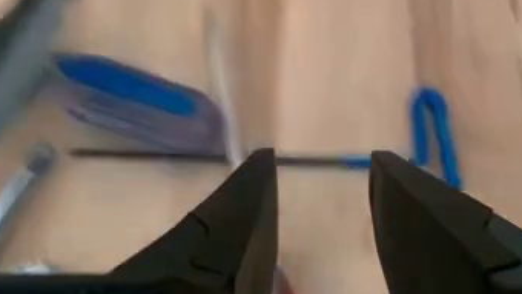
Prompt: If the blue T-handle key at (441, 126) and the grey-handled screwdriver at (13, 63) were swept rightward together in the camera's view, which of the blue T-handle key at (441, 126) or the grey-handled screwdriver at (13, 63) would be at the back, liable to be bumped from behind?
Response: the grey-handled screwdriver

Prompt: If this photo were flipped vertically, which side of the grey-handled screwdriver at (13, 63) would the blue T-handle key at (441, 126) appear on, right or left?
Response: right

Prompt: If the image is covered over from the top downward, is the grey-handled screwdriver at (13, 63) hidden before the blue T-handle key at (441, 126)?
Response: yes

